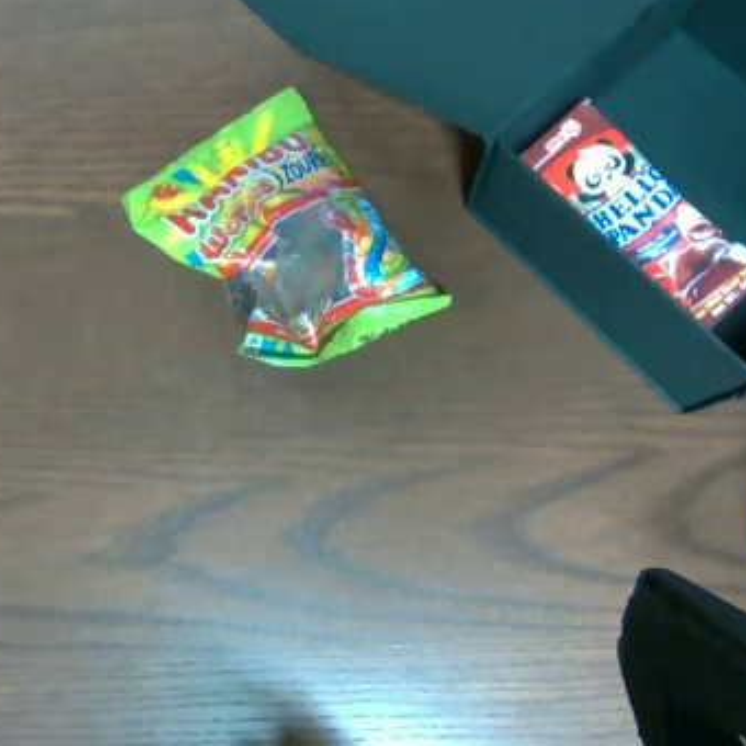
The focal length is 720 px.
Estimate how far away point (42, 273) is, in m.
0.462
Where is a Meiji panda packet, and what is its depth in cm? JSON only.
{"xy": [582, 156], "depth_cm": 39.8}
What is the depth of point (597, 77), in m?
0.432
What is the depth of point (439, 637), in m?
0.397
